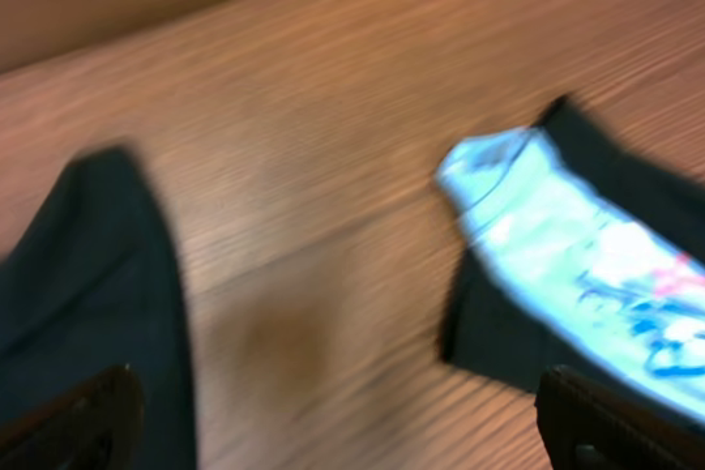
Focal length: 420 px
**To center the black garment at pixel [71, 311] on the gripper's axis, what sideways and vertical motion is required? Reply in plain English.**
The gripper should go 156 mm to the left and 71 mm down.

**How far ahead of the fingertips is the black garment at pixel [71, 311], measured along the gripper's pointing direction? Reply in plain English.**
130 mm in the pointing direction.

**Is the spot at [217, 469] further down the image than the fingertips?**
Yes.

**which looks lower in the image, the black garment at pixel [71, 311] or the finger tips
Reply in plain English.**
The finger tips are lower in the image.

